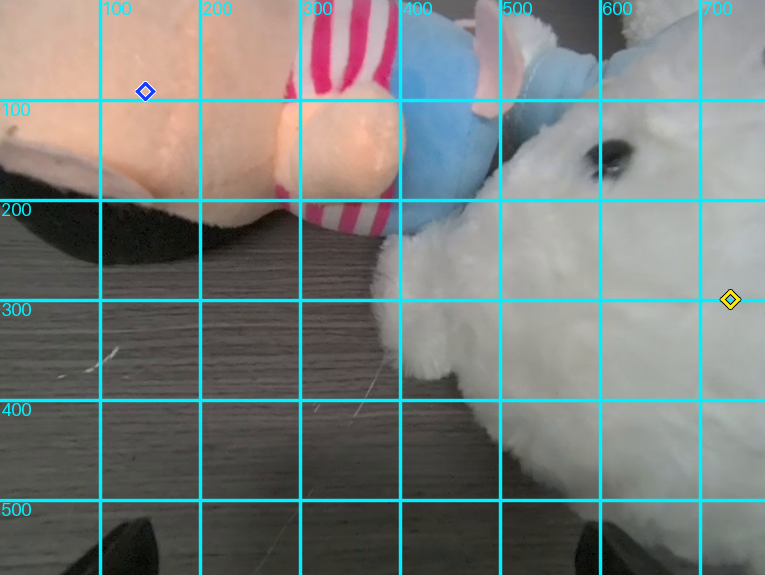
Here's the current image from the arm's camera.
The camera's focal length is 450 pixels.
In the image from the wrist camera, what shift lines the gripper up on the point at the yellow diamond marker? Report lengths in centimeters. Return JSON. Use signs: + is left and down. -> {"left_cm": -6.9, "down_cm": -4.7}
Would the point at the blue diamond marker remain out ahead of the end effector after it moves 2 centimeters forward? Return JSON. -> {"estimate": true}
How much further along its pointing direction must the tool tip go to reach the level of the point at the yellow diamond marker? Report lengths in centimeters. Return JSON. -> {"estimate_cm": 1.5}
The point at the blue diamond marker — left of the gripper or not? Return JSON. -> {"estimate": true}
